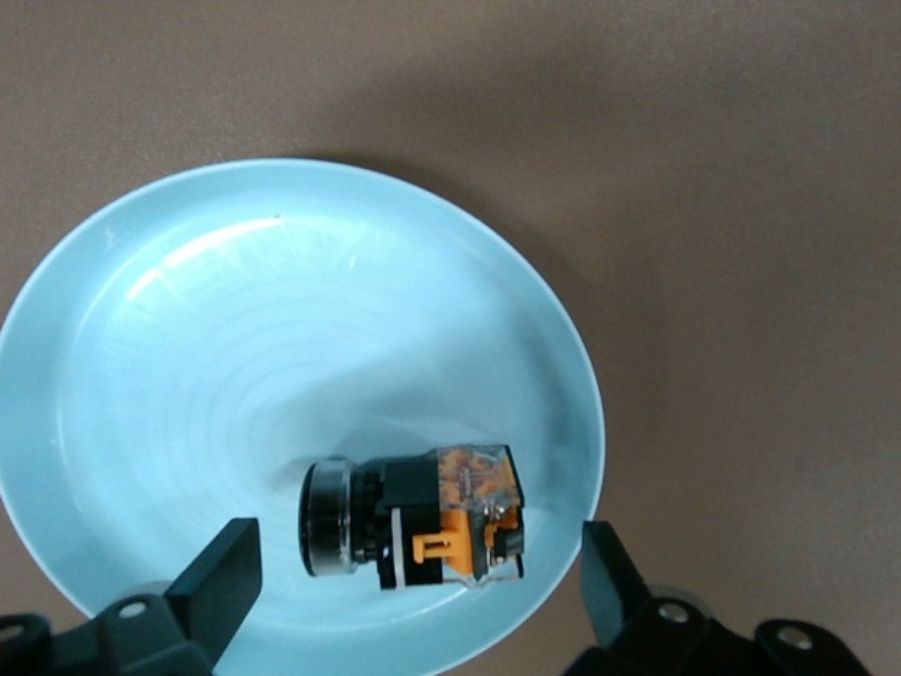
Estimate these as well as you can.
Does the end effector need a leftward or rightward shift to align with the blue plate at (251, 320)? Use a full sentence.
To reach the blue plate at (251, 320), the hand has to go left.

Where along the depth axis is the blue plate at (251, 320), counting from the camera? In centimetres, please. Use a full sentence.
Along the camera's viewing axis, the blue plate at (251, 320) is 16.5 centimetres out.

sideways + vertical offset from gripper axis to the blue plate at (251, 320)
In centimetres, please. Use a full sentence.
To center the blue plate at (251, 320) on the tool axis, the gripper moves 5.2 centimetres left and 6.9 centimetres up.

